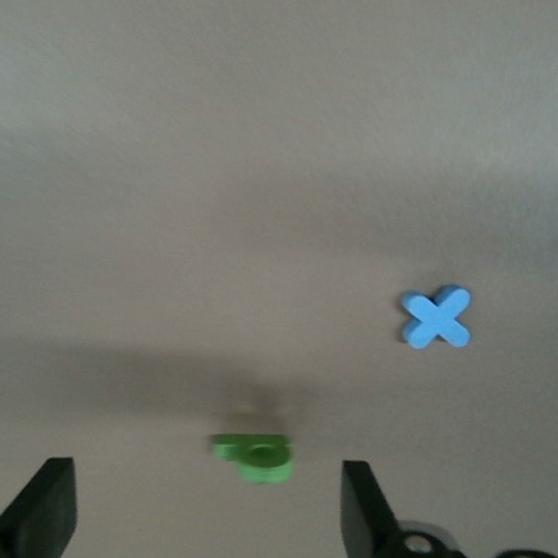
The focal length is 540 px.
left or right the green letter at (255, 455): right
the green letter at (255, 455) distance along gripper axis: 2 in
